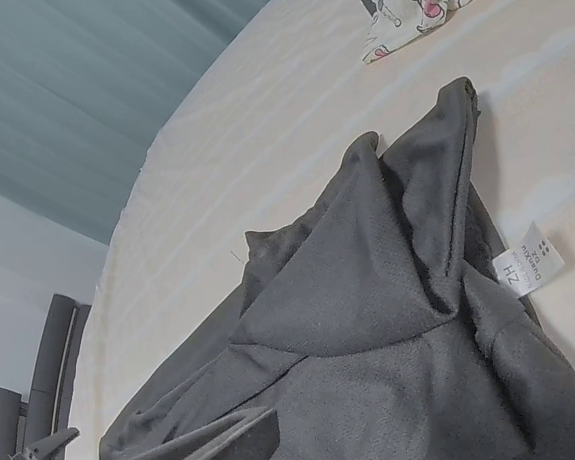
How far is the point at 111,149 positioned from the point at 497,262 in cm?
219.2

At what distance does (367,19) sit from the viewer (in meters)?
0.350

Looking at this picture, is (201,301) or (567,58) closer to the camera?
(567,58)

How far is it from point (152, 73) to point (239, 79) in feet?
3.841

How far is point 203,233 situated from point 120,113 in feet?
5.506

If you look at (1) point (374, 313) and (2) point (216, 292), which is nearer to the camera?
(1) point (374, 313)

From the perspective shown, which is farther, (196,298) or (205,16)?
(205,16)

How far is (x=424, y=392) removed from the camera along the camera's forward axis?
0.118 meters

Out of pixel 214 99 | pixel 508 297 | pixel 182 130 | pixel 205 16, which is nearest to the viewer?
pixel 508 297

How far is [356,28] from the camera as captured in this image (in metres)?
0.361

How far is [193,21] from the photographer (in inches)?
56.91

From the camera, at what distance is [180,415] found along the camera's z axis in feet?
0.917

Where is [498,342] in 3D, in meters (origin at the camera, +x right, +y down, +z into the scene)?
(0.068, 0.039, 0.100)

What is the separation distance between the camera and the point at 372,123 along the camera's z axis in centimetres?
24.5

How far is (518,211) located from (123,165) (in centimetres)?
222.9

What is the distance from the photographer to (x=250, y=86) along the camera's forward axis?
598 millimetres

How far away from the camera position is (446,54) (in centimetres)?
21.2

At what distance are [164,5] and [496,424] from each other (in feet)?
5.737

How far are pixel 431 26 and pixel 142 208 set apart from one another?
865mm

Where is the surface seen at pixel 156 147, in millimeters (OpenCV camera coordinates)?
(-482, -289, 1316)

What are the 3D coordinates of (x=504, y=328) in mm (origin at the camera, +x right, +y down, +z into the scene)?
(71, 34, 101)

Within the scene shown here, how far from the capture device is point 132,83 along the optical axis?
5.511ft

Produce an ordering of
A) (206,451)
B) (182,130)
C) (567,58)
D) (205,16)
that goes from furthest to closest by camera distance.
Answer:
1. (205,16)
2. (182,130)
3. (567,58)
4. (206,451)
